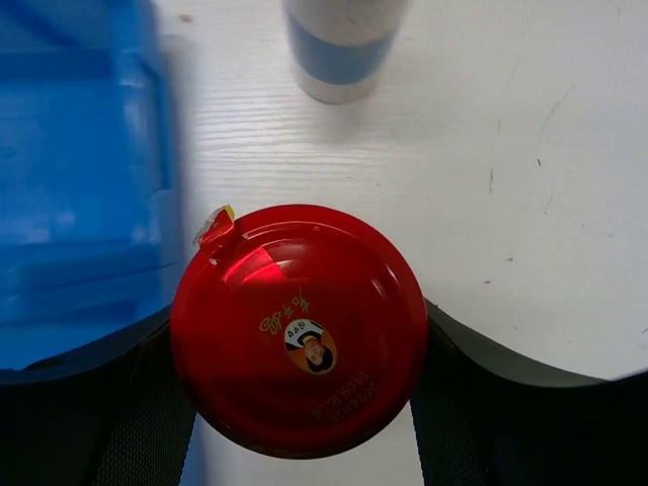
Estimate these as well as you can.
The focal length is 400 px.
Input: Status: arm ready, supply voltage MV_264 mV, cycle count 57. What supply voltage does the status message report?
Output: MV_264 mV
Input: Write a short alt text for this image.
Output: Red-lidded jar between black gripper fingers
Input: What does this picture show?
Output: A gripper with black fingers is around a jar with a shiny red lid, above a white table with a blue plastic container on the left and a white and blue cylindrical item at the top.
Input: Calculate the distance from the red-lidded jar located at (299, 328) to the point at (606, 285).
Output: Roughly 10.7 in.
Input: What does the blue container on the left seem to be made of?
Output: It seems to be made of plastic.
